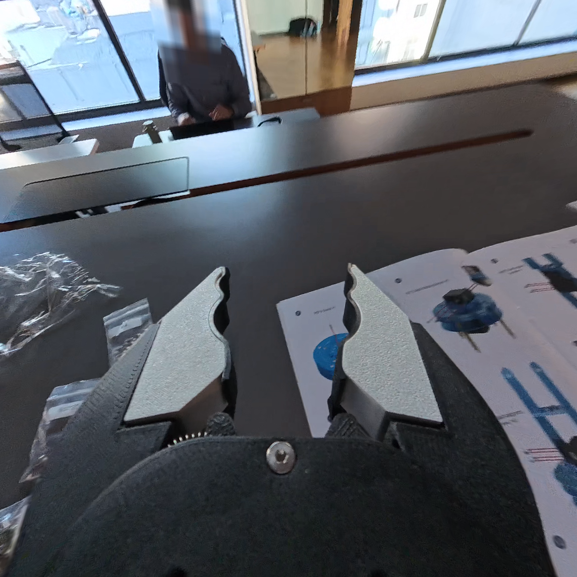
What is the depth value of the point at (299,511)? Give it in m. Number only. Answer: 0.04
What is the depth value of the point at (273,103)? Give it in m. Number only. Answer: 2.37
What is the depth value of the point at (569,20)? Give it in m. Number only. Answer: 2.92
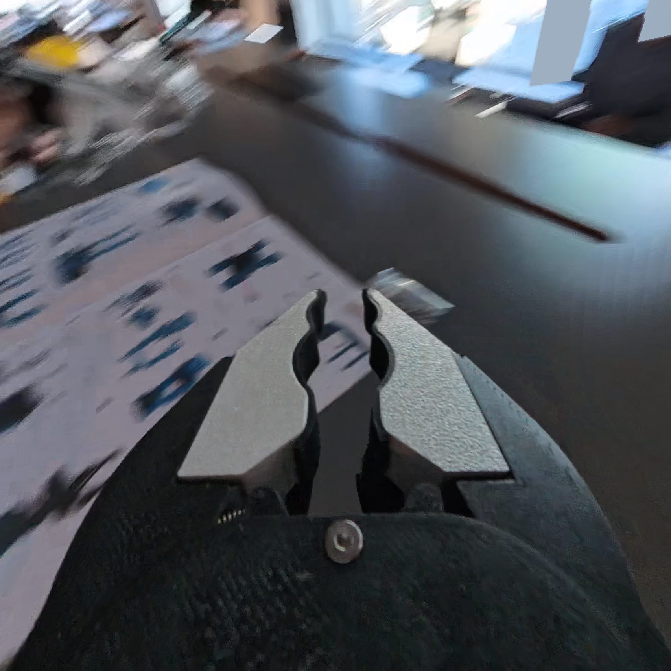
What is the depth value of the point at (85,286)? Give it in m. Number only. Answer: 0.28
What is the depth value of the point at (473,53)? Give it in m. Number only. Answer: 3.01
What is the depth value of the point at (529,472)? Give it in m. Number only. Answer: 0.06
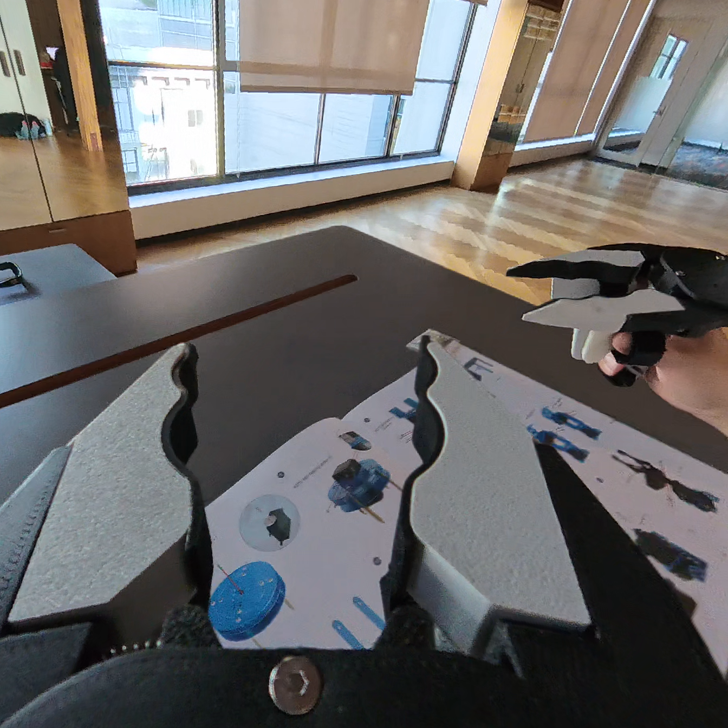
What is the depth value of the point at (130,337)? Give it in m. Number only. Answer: 0.43
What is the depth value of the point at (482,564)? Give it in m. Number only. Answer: 0.07
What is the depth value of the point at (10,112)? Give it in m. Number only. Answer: 2.03
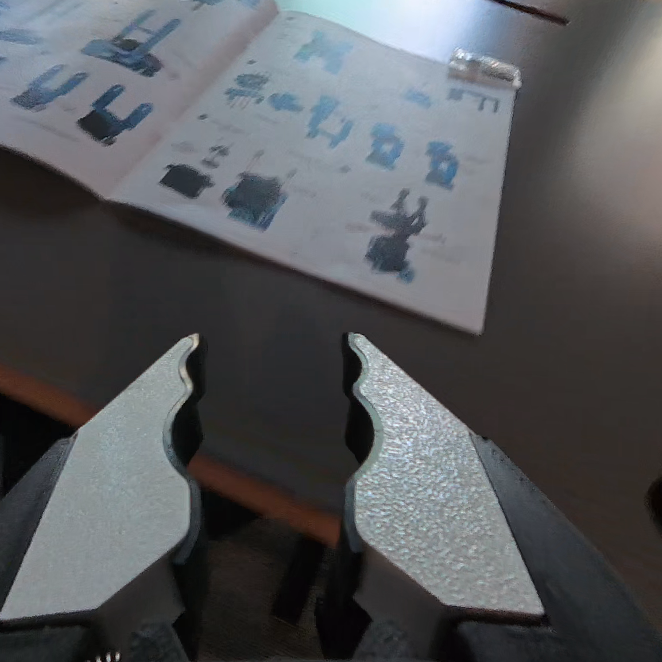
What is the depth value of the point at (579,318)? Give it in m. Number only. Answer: 0.27
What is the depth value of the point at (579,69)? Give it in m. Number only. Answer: 0.48
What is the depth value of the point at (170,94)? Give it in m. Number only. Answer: 0.31
